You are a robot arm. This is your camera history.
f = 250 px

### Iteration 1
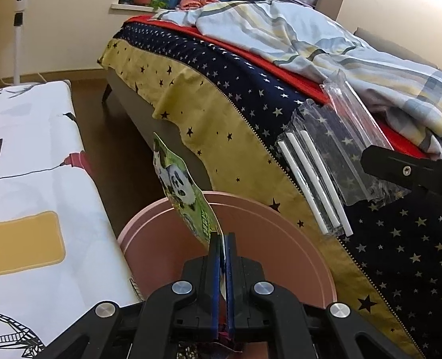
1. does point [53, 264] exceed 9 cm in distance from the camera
Yes.
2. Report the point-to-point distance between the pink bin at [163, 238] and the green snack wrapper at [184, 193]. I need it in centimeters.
18.4 cm.
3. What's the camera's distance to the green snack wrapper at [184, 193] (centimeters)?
14.4 cm.
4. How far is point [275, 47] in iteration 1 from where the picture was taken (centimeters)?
44.9 cm.
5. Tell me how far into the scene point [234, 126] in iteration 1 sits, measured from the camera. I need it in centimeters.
37.2 cm.

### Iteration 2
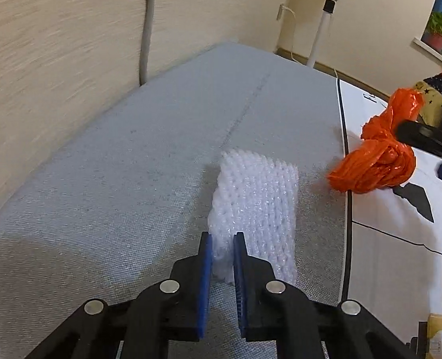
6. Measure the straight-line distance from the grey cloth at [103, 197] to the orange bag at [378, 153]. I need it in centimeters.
21.3 cm.
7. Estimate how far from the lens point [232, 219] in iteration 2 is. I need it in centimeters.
14.5 cm.
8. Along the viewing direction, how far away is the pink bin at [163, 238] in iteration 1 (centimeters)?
30.7 cm.
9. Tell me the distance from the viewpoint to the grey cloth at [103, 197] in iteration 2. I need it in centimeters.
15.4 cm.
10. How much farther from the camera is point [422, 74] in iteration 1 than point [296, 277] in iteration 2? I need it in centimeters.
11.7 cm.
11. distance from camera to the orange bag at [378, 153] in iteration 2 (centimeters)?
17.2 cm.
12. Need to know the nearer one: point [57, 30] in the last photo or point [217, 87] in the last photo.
Point [57, 30] in the last photo.
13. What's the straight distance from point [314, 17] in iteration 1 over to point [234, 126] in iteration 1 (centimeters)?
47.9 cm.
